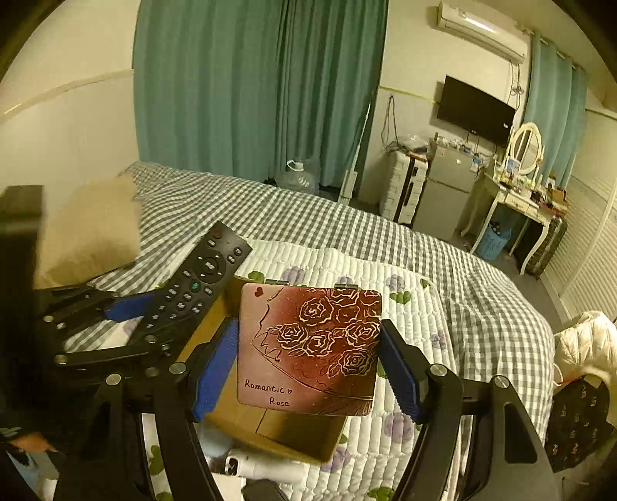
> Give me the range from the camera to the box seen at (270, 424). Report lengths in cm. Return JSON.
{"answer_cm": 26.7}
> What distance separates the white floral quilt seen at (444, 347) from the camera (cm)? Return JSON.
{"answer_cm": 31.5}
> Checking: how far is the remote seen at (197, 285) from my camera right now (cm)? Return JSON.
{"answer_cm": 17.4}
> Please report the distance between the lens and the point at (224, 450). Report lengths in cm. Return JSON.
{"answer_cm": 22.2}
